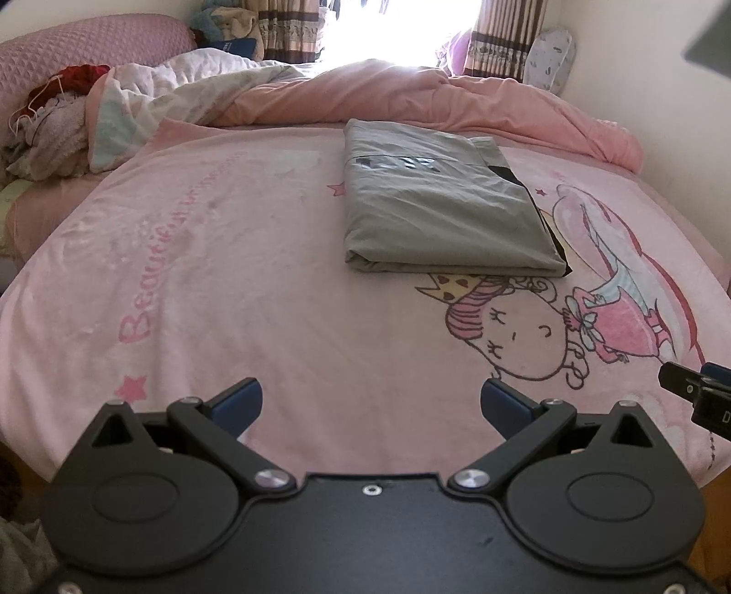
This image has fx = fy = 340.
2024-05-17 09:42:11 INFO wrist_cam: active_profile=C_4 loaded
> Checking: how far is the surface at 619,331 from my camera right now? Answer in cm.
30.4 cm.
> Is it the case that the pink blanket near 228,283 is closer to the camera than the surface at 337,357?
No.
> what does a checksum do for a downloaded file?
It lets you check that the file wasn't corrupted or changed along the way.
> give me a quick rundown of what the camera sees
A bed with pink, cartoon-printed bedding and a folded grey fabric item lying on top. More bedding is bunched up at the far side, with a bright window and patterned curtains behind it. Dark gripper parts with blue pads show at the bottom of the frame.
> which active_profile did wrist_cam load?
C_4
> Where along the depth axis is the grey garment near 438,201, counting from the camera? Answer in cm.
37.2 cm.
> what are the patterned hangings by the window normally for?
Blocking light and giving privacy
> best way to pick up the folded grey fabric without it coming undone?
Support it from underneath, keep it level
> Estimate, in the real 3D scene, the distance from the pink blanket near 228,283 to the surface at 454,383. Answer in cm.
23.3 cm.
